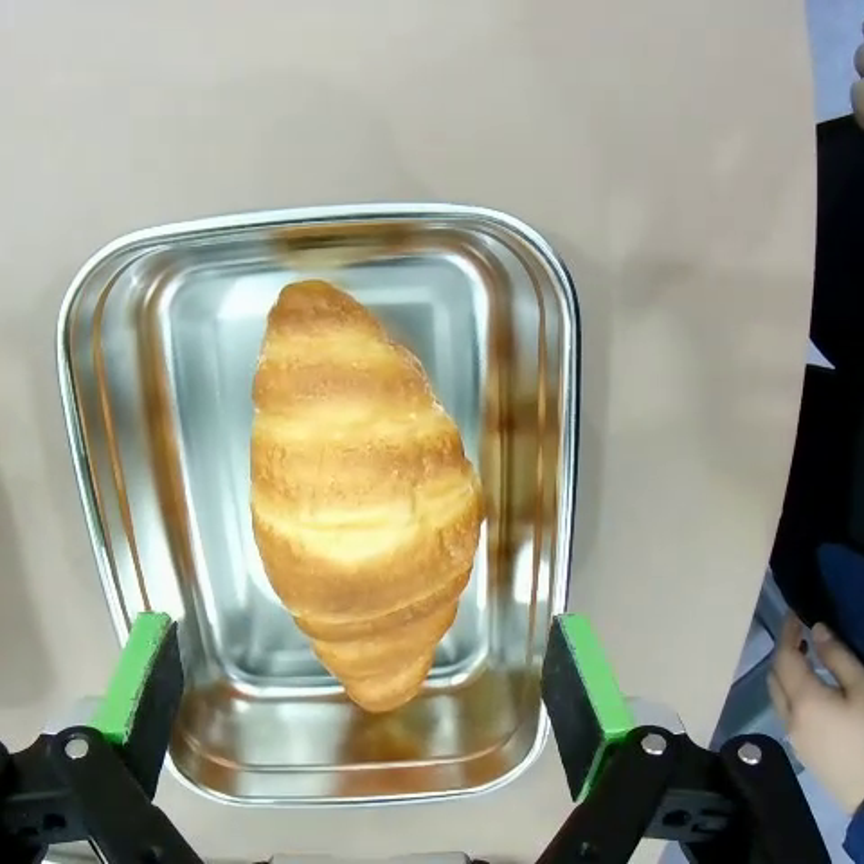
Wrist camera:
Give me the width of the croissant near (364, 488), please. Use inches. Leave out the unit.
2.6

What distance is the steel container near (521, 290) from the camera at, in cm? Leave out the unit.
16.7

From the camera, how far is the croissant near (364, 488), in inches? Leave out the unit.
6.6

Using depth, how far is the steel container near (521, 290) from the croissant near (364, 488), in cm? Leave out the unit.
6.7

